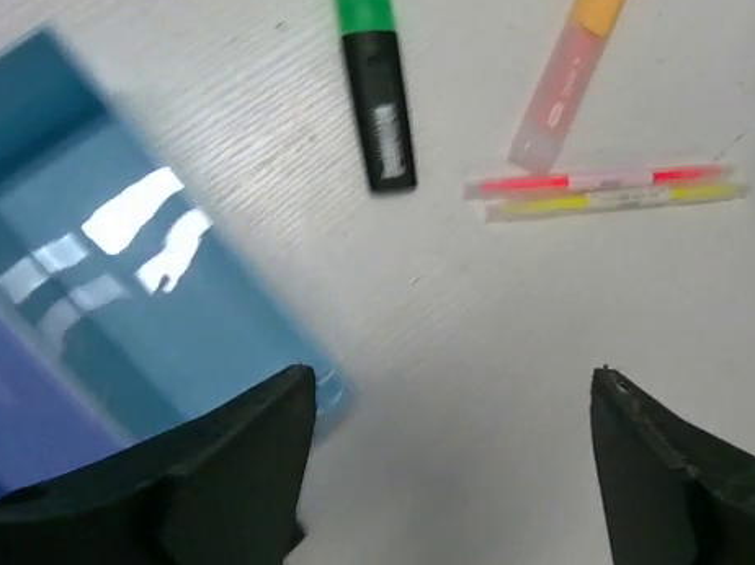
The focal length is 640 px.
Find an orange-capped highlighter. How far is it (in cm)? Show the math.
Pixel: (559, 92)
Edges: (552, 54), (591, 71)
Size in the image = √((591 - 552)² + (71 - 54)²) = 43 px
Real size ≈ 2.2 cm
Depth = focal length × real size / size in the image = 640 × 2.2 / 43 = 32.7 cm
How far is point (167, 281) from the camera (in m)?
0.29
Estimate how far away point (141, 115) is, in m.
0.28
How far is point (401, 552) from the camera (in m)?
0.32
